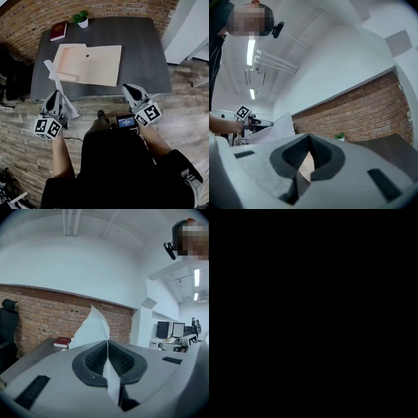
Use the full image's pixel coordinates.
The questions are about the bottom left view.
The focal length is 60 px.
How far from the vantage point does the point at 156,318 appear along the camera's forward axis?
1.535 m

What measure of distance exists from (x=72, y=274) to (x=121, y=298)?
835 millimetres

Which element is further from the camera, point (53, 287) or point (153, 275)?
point (153, 275)

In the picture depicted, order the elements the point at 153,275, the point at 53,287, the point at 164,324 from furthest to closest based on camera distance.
1. the point at 164,324
2. the point at 153,275
3. the point at 53,287

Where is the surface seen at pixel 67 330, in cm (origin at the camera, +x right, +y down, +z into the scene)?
(-54.1, 24.8, 81.7)

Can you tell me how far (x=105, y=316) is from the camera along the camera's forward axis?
1.027 meters

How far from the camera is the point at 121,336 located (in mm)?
1115

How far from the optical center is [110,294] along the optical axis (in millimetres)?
929

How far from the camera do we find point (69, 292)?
0.744 metres

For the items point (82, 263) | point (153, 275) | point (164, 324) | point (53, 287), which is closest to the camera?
point (53, 287)

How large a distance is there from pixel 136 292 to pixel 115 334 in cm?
95.1

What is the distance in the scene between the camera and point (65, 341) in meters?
0.674

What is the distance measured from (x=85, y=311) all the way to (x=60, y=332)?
0.490 meters

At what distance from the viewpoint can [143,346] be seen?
104.4 cm

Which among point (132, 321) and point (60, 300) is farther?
point (132, 321)

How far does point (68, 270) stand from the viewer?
2.354ft

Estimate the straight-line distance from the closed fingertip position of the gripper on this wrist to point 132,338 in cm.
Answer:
126.3

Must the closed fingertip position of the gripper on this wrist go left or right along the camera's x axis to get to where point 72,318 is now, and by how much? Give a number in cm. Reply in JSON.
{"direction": "left", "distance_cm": 48.5}

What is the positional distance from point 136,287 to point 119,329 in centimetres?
94.4

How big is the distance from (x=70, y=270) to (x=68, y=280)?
0.171 metres

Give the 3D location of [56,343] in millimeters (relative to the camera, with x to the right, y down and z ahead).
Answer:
(-553, 342, 565)

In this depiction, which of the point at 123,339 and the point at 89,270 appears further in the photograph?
the point at 123,339

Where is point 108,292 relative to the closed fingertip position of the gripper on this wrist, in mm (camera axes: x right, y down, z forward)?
(37, -368, 802)

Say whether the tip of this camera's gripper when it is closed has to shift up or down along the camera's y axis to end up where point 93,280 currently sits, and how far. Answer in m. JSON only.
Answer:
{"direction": "up", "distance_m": 0.544}

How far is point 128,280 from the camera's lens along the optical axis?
1.079 m

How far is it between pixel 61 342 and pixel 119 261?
171.8 cm

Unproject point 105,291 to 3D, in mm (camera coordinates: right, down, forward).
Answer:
(14, -332, 900)
